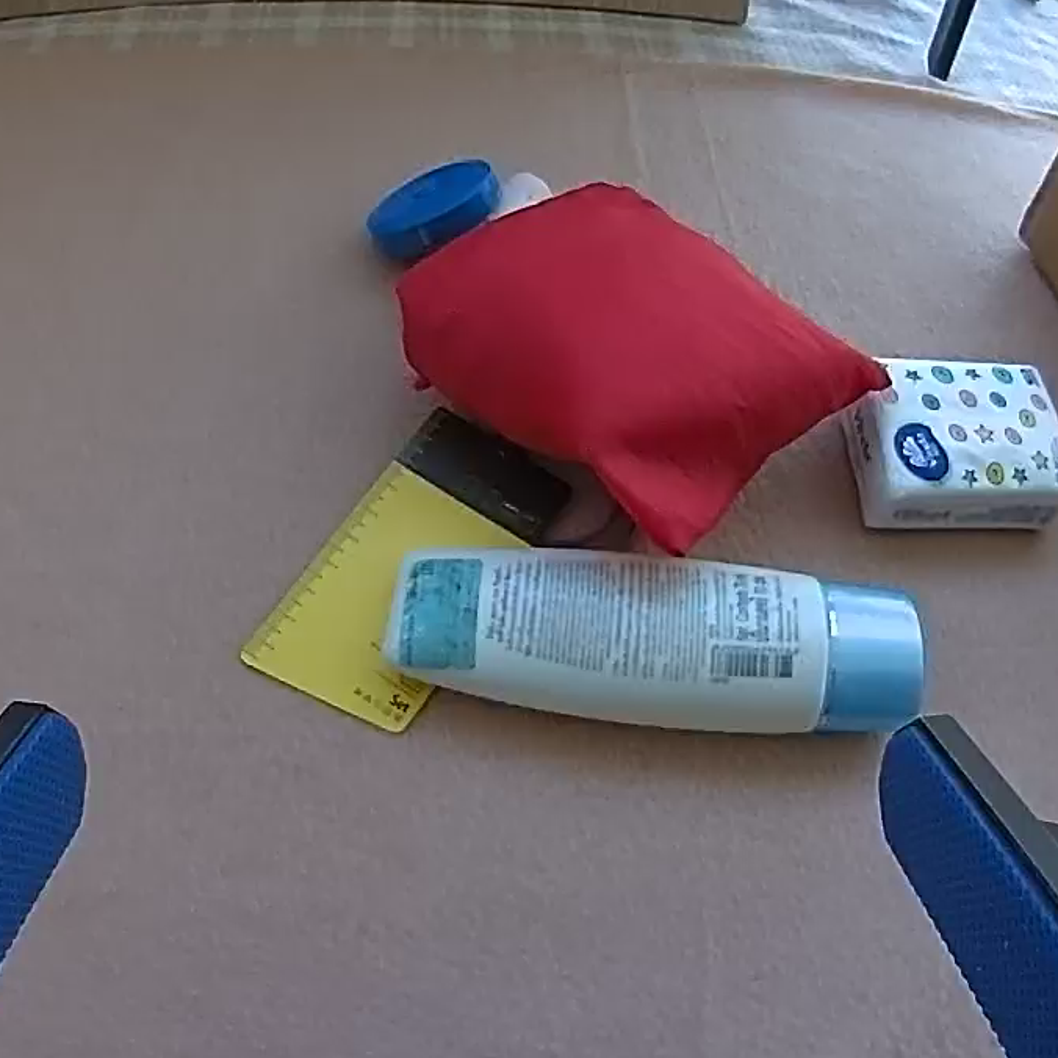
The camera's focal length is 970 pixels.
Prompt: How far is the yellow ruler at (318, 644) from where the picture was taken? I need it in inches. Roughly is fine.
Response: approximately 10 inches

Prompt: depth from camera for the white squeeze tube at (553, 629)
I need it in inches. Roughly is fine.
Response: approximately 10 inches

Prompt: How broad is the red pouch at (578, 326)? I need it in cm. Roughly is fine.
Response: approximately 11 centimetres

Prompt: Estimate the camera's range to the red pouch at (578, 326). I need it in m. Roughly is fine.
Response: approximately 0.26 metres

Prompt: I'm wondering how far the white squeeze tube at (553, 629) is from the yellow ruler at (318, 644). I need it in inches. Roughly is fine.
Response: approximately 3 inches

